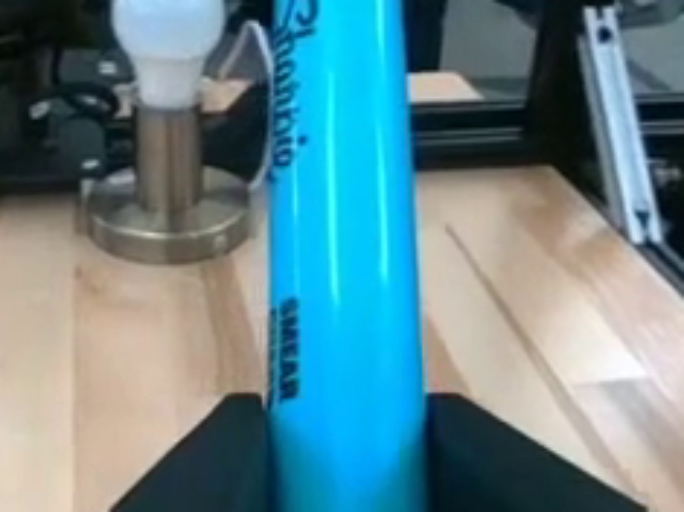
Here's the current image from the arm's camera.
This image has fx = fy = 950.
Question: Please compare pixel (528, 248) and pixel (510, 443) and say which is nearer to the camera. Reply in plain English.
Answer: Pixel (510, 443), by the look of it.

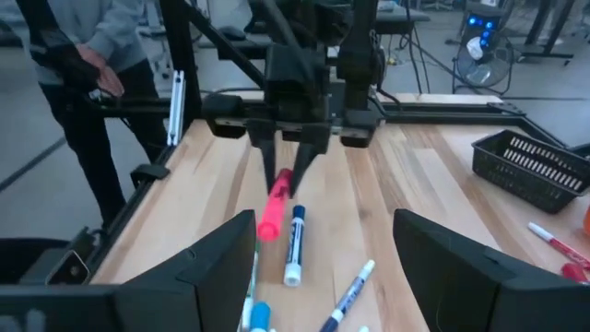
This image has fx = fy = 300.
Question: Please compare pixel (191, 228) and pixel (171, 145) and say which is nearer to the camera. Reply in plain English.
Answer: Pixel (191, 228), by the look of it.

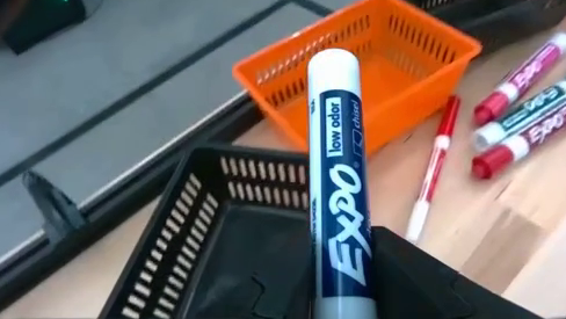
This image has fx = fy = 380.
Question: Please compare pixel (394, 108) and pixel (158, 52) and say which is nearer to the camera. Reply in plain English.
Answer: Pixel (394, 108), by the look of it.

